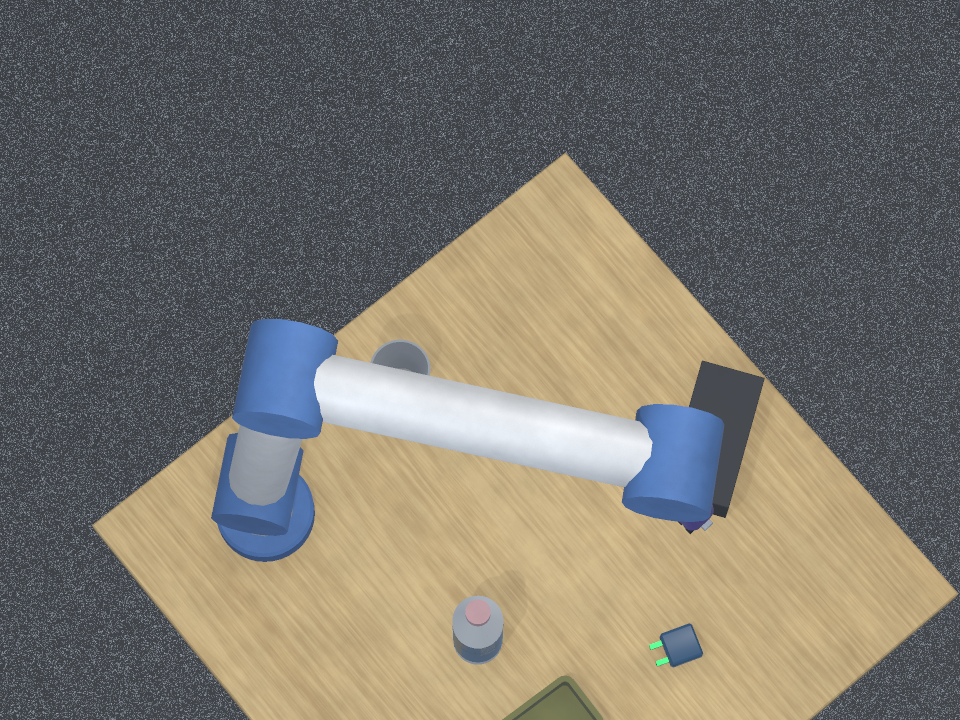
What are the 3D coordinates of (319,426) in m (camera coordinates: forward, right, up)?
(3.217, -0.167, -0.069)

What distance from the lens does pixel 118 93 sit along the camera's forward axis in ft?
15.966

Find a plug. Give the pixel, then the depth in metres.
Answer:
[679, 646], 3.812 metres

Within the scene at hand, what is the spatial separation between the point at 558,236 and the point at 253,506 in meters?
0.585

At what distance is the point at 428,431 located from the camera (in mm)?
3221

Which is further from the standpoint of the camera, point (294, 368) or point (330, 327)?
point (330, 327)

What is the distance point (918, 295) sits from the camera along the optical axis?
4774 millimetres

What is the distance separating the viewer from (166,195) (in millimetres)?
4819

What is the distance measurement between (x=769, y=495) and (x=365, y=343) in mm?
547

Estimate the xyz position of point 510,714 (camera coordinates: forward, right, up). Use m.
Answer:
(3.775, 0.037, -0.433)

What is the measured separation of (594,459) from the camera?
322.6 centimetres

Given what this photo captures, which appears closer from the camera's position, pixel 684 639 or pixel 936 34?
pixel 684 639

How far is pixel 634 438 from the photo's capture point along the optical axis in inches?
127.20

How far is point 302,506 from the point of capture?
151.27 inches

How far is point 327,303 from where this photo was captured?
15.650 feet

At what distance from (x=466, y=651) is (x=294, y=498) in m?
0.294

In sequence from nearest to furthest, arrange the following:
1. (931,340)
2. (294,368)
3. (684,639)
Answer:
1. (294,368)
2. (684,639)
3. (931,340)

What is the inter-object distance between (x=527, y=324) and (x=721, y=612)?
17.47 inches
